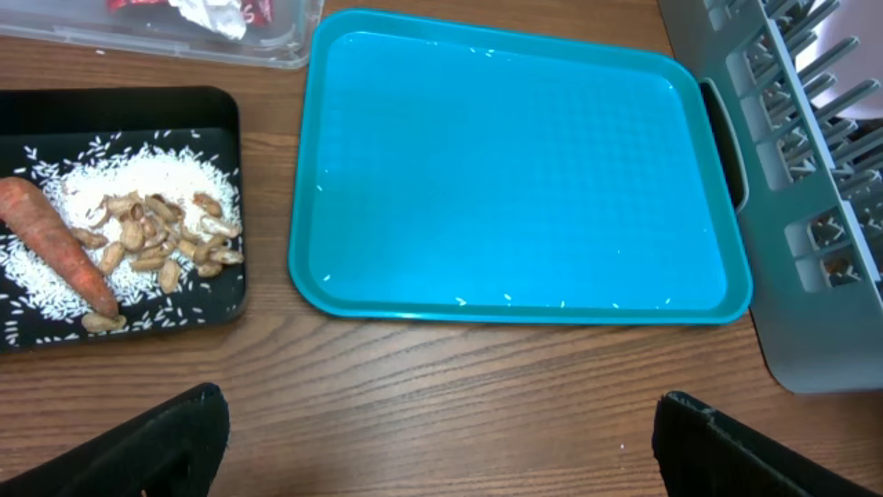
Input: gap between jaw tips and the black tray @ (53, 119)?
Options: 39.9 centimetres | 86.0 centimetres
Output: 39.9 centimetres
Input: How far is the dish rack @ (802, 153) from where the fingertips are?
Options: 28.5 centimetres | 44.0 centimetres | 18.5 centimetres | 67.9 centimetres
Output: 44.0 centimetres
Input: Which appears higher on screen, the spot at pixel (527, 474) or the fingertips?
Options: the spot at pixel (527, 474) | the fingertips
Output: the fingertips
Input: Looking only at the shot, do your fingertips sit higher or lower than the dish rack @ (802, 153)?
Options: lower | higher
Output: lower
